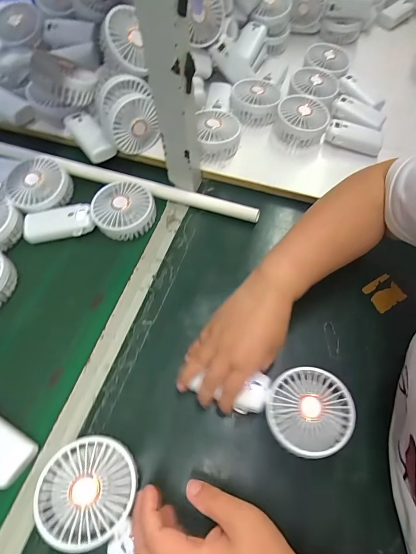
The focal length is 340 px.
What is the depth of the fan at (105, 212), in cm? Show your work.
Edge pixels: (26, 215), (156, 212)
Real span ≈ 19.4 cm
Apparent span = √((156 − 26)² + (215 − 212)²) = 130 px
Depth = focal length × real span ÷ apparent span = 340 × 19.4 ÷ 130 = 50.7 cm
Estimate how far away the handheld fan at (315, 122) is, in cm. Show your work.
Edge pixels: (274, 120), (381, 134)
Real span ≈ 19.1 cm
Apparent span = √((381 − 274)² + (134 − 120)²) = 108 px
Depth = focal length × real span ÷ apparent span = 340 × 19.1 ÷ 108 = 60.1 cm
